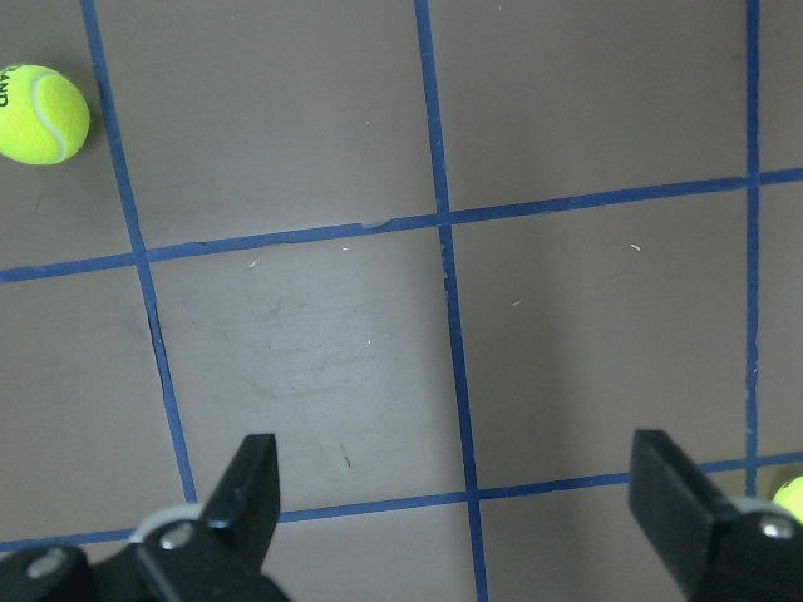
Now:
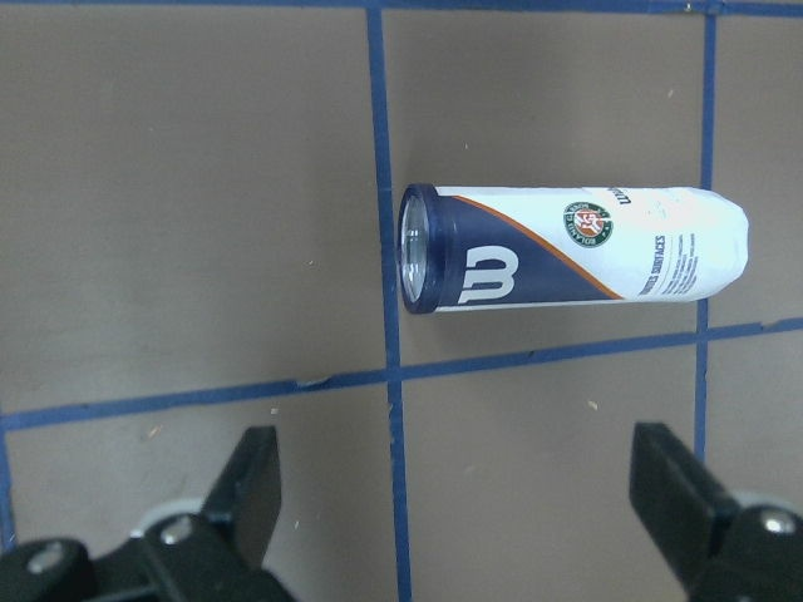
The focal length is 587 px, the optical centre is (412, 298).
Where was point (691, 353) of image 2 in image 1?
[741, 197]
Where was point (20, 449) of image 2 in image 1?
[160, 275]
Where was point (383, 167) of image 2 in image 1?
[427, 31]
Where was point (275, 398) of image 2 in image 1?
[345, 238]
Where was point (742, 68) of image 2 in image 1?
out of view
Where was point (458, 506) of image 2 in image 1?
[506, 336]
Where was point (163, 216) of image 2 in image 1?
[249, 87]
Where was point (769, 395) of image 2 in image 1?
out of view
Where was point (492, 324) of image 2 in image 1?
[533, 172]
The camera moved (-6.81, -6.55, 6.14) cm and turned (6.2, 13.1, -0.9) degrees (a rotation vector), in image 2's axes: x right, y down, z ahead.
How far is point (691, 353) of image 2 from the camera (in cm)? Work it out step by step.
Same point in image 1: (741, 197)
Lens distortion: small
Without the rotation = (741, 197) rotated by (-6.2, -13.1, 0.9) degrees = (580, 272)
Parallax in x = 580 - 691 = -111 px
Pixels from centre = 580 - 412 = 168 px
Depth = (focal length · move right - pixels from centre · move ahead) / parallax = (587 · (-6.81) - 168 · 6.14) / (-111) = (-3997.47 - 1031.52) / (-111) = -5028.99 / (-111) = 45.3 cm
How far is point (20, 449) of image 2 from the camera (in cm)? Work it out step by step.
Same point in image 1: (160, 275)
Lens distortion: small
Without the rotation = (160, 275) rotated by (-6.2, -13.1, 0.9) degrees = (-20, 334)
Parallax in y = 334 - 449 = -115 px
Pixels from centre = 334 - 298 = 36 px
Depth = (focal length · move down - pixels from centre · move ahead) / parallax = (587 · (-6.55) - 36 · 6.14) / (-115) = (-3844.85 - 221.04) / (-115) = -4065.89 / (-115) = 35.4 cm
